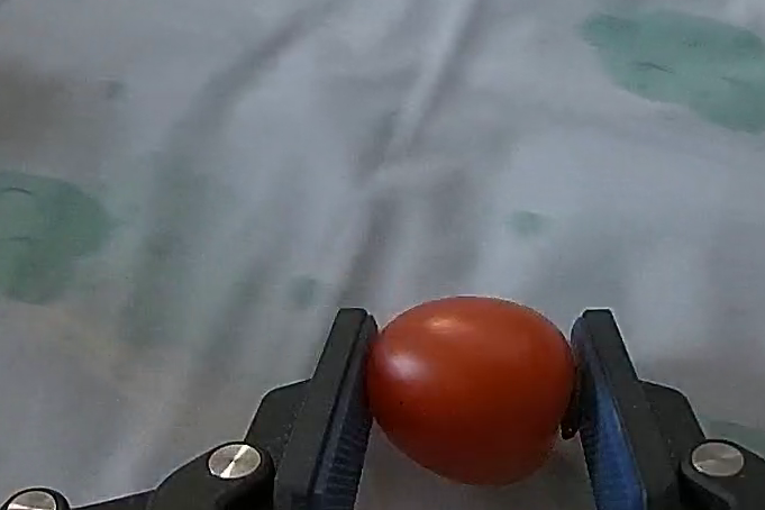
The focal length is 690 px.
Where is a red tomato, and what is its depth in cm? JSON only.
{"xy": [466, 381], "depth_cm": 9.5}
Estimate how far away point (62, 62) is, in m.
0.185
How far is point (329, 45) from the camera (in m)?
0.186
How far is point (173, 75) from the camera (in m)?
0.180
